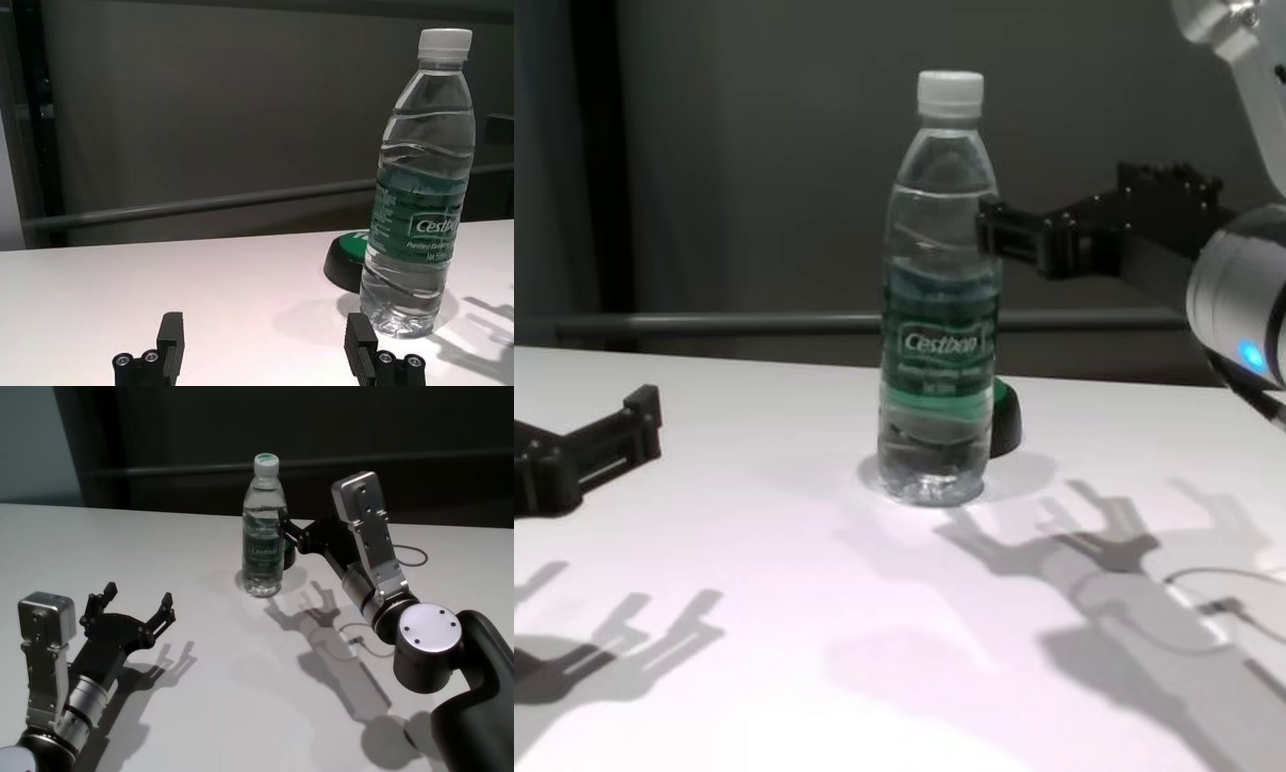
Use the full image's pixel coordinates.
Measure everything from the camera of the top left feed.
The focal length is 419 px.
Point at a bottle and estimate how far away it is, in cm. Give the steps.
Location: (416, 202)
Opposite edges: (390, 334), (451, 29)
Size in the image = √((451 - 390)² + (334 - 29)²) = 311 px
Real size ≈ 21.5 cm
Distance from the camera = focal length × real size / size in the image = 419 × 21.5 / 311 = 29.0 cm
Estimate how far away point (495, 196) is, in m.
1.318
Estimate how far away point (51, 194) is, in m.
0.825
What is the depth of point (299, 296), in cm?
37.3
